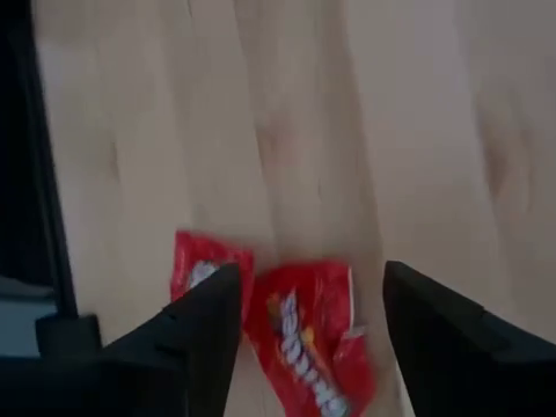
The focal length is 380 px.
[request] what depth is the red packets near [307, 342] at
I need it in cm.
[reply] Close to 15.9 centimetres.
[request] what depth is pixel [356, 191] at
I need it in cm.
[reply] Close to 16.2 centimetres.
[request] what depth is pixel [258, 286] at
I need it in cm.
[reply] Close to 17.8 centimetres.
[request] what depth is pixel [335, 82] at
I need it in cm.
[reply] Close to 16.4 centimetres.
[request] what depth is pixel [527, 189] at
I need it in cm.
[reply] Close to 13.7 centimetres.
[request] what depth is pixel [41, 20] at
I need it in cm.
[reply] Close to 24.3 centimetres.
